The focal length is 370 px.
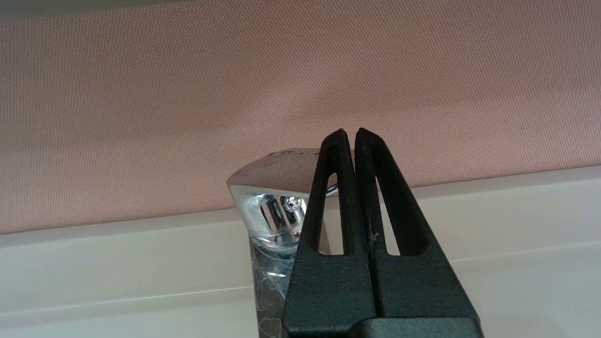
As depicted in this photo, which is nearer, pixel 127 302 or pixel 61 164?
pixel 61 164

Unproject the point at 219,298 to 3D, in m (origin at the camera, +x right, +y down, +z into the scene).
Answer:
(-0.072, 0.114, 0.331)

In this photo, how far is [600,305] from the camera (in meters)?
0.27

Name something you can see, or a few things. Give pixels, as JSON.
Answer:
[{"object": "chrome faucet", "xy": [272, 206]}]

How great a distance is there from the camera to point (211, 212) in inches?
11.81

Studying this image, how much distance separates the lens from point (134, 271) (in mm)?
323

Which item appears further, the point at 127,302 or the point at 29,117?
the point at 127,302

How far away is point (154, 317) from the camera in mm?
328

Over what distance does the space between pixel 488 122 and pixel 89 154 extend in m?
0.28

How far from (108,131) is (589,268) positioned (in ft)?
1.26

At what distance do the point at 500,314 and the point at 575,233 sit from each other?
9.8 centimetres

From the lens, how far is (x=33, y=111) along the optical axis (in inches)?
9.49

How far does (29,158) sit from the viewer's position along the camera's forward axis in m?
0.27

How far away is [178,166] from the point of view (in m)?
0.27

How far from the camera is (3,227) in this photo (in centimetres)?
30.8

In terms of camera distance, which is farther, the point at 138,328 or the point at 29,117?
the point at 138,328

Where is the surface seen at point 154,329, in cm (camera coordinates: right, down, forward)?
(-12.3, 13.5, 32.0)

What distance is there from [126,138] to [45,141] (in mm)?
56
